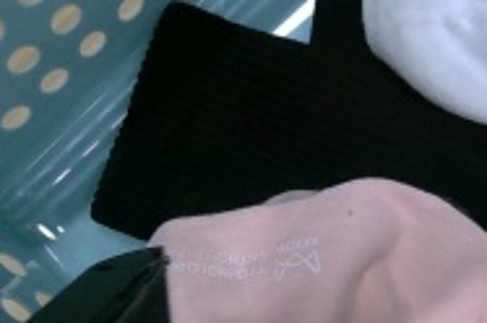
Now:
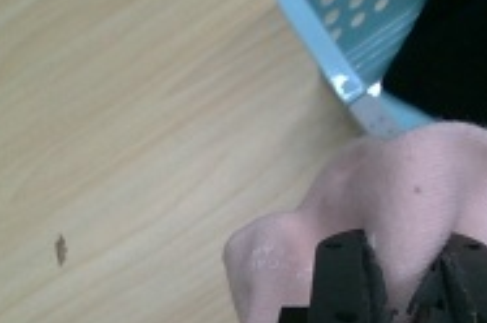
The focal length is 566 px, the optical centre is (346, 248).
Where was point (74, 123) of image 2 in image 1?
out of view
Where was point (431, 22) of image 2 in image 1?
[157, 96]
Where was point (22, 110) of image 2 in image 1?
out of view
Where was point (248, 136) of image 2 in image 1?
out of view
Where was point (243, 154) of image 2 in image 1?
out of view
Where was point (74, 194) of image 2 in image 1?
out of view
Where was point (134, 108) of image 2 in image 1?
out of view
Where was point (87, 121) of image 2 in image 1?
out of view
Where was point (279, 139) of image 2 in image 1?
out of view
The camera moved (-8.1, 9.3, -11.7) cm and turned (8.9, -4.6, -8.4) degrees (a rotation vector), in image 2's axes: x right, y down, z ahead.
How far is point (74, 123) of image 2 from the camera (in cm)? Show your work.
In image 1: out of view, so can't triangulate
Depth ≈ 30.6 cm
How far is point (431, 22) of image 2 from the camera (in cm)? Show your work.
In image 1: (157, 96)
Lens distortion: small
Corrected for the turn = (157, 96) rotated by (-8.9, 4.6, 8.4) degrees = (228, 168)
Shift in x = 228 - 431 = -203 px
Pixels from centre = 228 - 346 = -118 px
Depth = (focal length * move right - pixels from centre * move ahead) / shift = (566 * (-8.1) - (-118) * (-11.7)) / (-203) = (-4584.6 - 1380.6) / (-203) = -5965.2 / (-203) = 29.4 cm
